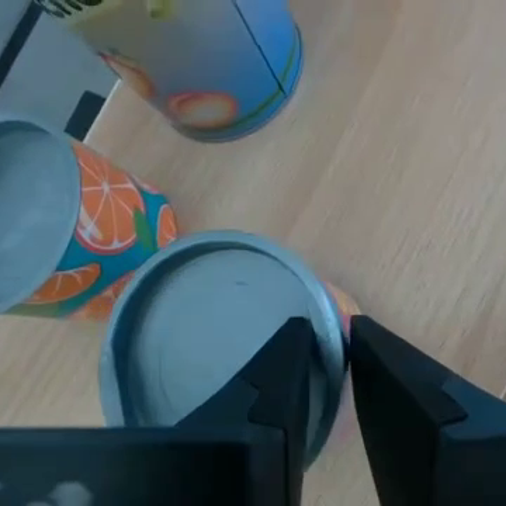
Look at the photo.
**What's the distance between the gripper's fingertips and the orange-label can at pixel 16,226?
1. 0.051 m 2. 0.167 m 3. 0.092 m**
3

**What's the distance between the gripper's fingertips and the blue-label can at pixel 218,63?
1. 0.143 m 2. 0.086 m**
2

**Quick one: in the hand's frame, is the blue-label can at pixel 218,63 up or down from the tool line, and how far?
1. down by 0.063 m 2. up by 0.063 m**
2

